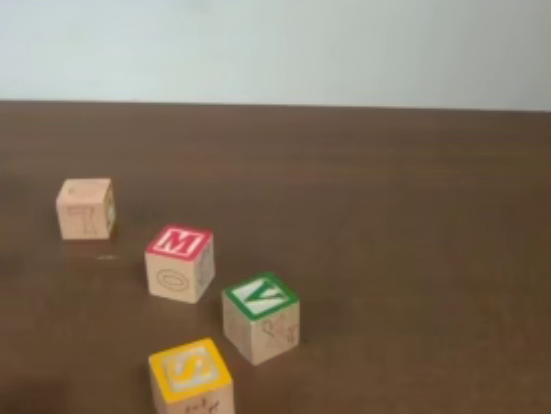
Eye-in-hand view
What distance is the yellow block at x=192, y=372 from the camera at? 29 cm
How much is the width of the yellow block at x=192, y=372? 3 cm
